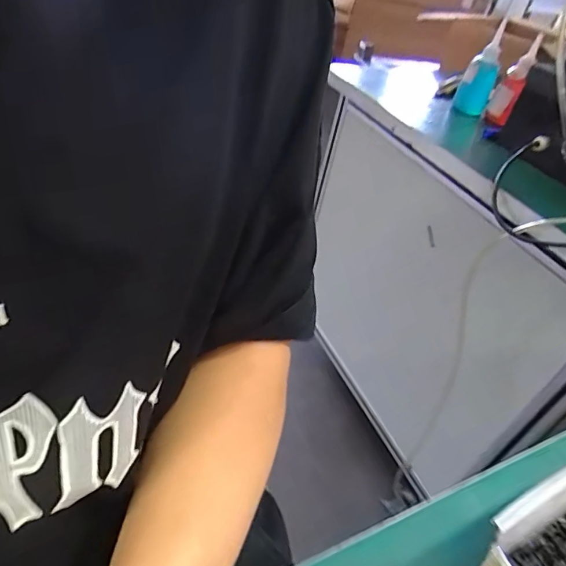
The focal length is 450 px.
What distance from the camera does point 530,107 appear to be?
74.2cm

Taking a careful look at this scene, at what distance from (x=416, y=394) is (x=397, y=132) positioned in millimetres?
551

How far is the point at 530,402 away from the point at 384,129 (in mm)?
558

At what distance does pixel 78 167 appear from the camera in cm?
17.2

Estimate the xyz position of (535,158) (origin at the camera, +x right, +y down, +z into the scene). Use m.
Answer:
(0.423, -0.210, 0.763)

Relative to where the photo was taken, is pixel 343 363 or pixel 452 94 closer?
pixel 452 94

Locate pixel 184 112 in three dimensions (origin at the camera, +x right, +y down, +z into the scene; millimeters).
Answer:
(-38, -67, 178)

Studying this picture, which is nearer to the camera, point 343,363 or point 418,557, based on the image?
point 418,557

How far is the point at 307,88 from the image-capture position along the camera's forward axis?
0.702 feet

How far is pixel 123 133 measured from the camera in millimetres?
175

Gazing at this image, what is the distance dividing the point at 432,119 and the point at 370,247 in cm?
31.8

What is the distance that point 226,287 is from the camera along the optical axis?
0.233 m

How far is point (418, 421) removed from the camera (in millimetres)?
992

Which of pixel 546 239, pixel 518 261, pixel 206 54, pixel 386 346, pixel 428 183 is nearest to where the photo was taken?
pixel 206 54

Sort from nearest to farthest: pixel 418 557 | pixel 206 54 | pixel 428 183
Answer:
pixel 206 54
pixel 418 557
pixel 428 183

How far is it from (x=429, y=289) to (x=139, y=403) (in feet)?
2.598

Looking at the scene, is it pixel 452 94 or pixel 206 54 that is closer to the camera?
pixel 206 54

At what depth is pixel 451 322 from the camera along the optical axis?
88.2 cm

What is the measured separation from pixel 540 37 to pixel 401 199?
37.4cm

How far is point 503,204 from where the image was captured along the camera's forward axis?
0.672 metres

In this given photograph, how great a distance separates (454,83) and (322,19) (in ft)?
2.957

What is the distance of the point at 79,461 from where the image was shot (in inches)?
7.37

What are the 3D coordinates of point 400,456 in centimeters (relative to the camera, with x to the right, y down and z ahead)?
(26.7, 39.5, 103.1)
